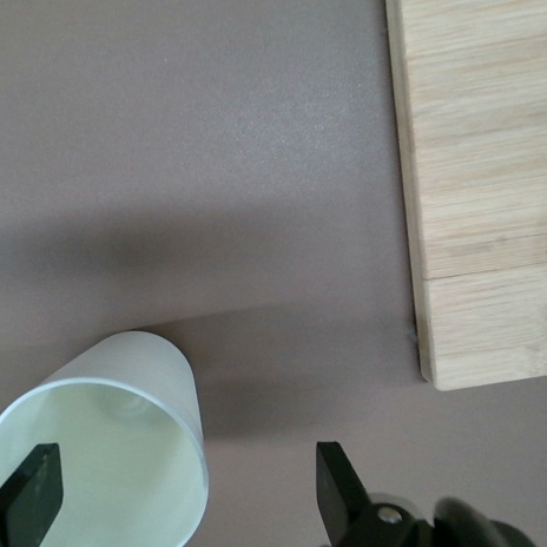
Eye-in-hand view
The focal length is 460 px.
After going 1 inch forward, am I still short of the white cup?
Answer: Yes.
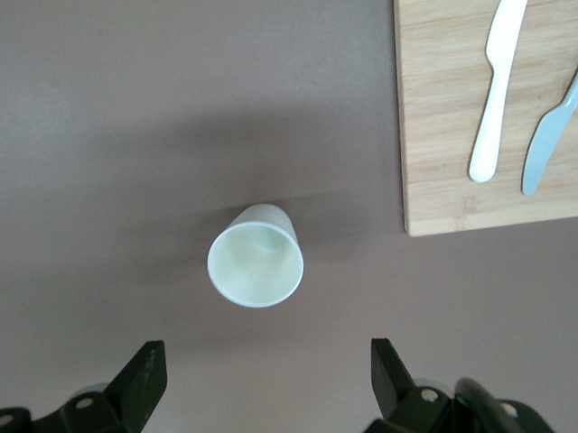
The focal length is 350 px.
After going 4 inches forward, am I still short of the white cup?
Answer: Yes.
